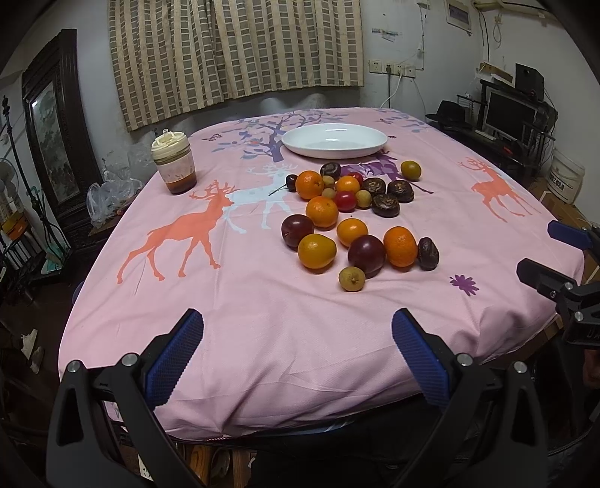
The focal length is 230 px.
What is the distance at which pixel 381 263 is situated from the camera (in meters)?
0.226

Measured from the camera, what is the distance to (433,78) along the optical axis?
104.7 cm

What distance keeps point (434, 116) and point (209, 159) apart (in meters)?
1.415

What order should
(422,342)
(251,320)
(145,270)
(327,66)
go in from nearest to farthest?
1. (422,342)
2. (251,320)
3. (145,270)
4. (327,66)

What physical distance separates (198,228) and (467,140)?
1.416 m

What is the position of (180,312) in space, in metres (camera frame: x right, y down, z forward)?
(-0.127, 0.071, 0.222)

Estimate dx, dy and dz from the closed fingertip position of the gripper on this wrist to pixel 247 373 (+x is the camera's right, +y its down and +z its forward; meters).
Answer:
(-0.039, 0.064, 0.028)

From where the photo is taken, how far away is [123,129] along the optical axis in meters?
1.028

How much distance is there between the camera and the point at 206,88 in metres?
0.880

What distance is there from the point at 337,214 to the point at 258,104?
1184mm

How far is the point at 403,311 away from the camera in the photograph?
101 millimetres

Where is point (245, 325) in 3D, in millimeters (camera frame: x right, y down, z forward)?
(-46, 70, 194)

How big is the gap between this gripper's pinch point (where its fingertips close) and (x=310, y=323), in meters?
0.064

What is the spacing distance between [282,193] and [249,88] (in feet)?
3.138

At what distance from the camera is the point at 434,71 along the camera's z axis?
3.319 feet

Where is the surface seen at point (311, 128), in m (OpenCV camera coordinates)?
(0.040, -0.335, 0.590)

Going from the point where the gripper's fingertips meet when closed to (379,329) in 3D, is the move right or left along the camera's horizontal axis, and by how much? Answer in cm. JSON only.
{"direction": "right", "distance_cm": 6.8}

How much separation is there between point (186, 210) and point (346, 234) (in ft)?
0.907

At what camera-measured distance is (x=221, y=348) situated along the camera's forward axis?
178 mm

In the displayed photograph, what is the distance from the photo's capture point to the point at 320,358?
0.163m

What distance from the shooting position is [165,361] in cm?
6.9

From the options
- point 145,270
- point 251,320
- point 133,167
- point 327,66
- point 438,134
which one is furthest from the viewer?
point 133,167

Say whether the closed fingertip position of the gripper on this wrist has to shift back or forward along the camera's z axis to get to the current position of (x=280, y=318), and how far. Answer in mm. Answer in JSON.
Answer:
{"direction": "forward", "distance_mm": 64}

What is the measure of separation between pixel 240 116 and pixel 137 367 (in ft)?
4.596

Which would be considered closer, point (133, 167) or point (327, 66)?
point (327, 66)

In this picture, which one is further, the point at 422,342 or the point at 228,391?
the point at 228,391
